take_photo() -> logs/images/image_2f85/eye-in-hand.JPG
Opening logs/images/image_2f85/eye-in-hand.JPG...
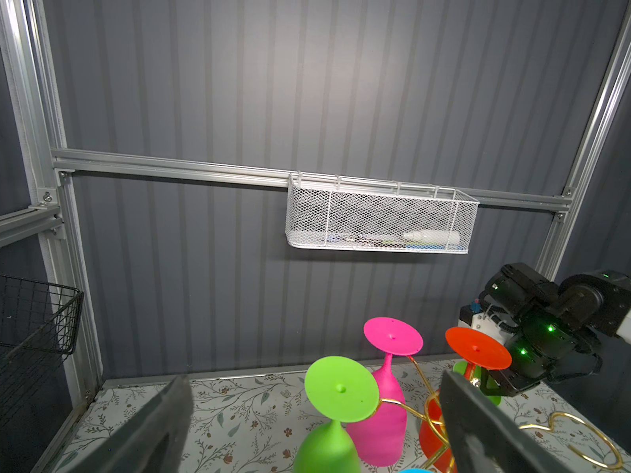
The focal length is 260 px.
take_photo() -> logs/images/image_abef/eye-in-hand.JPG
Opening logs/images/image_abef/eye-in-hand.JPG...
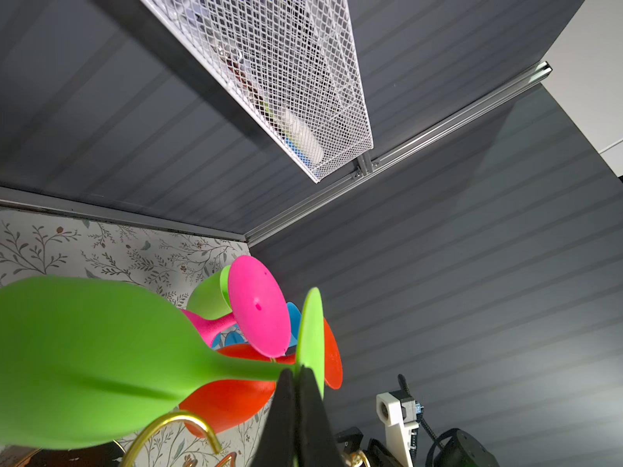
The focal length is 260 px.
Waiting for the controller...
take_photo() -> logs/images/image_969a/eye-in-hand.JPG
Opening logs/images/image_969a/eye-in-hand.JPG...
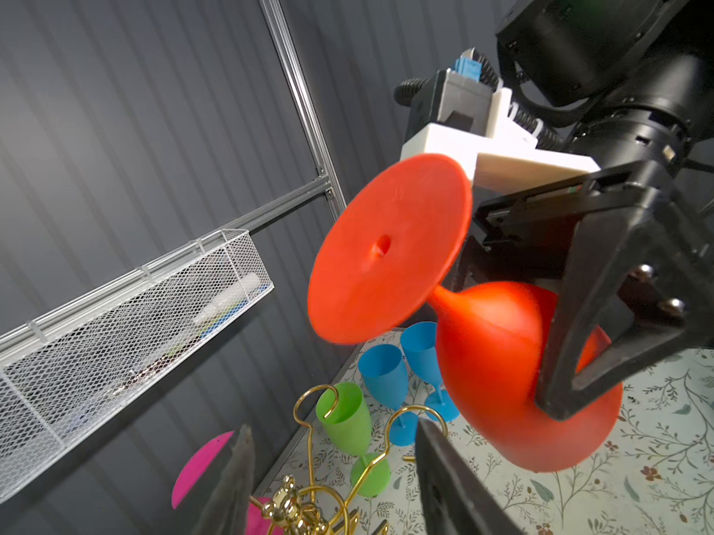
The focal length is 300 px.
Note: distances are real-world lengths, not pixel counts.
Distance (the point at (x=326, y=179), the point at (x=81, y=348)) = 64.0 cm
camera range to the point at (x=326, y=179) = 82.5 cm
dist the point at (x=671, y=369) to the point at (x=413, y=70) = 69.1 cm
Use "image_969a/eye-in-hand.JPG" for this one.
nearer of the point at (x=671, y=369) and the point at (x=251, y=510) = the point at (x=251, y=510)
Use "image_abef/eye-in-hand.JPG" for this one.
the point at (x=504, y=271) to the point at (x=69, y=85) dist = 90.6 cm
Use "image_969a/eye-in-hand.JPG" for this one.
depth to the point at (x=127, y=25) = 46.4 cm
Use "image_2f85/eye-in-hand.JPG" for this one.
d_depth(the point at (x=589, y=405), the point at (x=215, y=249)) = 9.0 cm
